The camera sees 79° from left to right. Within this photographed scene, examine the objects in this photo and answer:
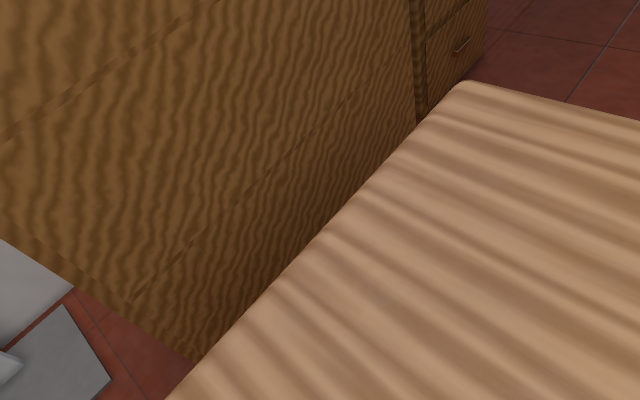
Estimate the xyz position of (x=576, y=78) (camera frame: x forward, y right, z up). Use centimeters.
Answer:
(165.7, 109.5, 51.9)

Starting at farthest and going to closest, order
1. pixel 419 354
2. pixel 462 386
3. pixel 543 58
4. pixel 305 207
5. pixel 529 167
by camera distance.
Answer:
pixel 543 58 > pixel 305 207 > pixel 529 167 > pixel 419 354 > pixel 462 386

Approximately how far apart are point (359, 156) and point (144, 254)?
742 mm

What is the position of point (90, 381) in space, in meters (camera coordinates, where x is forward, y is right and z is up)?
(1.285, -0.760, -0.601)

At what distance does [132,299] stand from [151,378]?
553 millimetres

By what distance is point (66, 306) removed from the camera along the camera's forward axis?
152.9 centimetres

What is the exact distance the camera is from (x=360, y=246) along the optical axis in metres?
0.465

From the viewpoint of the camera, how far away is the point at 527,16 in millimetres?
2024

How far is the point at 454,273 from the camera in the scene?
41.6 centimetres

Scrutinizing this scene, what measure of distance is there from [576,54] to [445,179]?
5.648ft

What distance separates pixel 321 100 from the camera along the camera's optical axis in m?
1.048

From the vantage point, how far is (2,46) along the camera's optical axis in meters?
0.527

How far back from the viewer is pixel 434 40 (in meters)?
1.485

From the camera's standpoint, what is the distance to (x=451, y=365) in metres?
0.361

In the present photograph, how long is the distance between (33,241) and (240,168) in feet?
1.408

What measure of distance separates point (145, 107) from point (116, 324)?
1.041 m

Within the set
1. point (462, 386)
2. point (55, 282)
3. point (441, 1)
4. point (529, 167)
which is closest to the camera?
point (462, 386)

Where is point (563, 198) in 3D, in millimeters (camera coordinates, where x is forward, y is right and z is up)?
(442, 277, 2)

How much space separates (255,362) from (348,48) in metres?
0.871

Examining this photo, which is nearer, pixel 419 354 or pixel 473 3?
pixel 419 354

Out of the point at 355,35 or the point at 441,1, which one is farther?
the point at 441,1

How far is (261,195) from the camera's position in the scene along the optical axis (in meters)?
1.027

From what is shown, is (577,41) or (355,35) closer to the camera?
(355,35)
